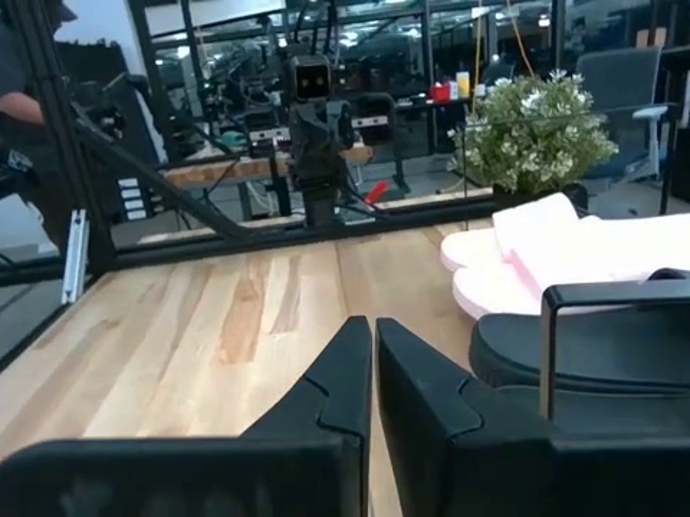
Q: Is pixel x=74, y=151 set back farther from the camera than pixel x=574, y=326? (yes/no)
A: yes
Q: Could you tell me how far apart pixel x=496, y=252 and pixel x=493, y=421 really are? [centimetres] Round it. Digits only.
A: 37
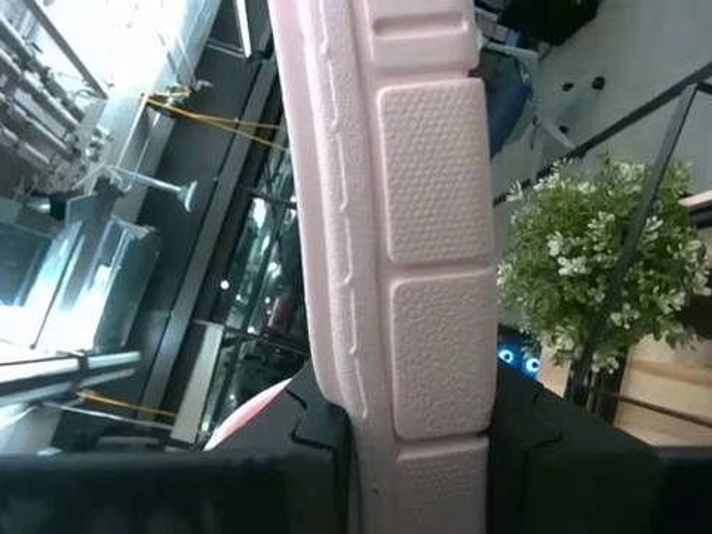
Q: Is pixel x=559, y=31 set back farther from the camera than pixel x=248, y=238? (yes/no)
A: no
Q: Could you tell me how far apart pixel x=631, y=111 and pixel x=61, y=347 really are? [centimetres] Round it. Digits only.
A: 387
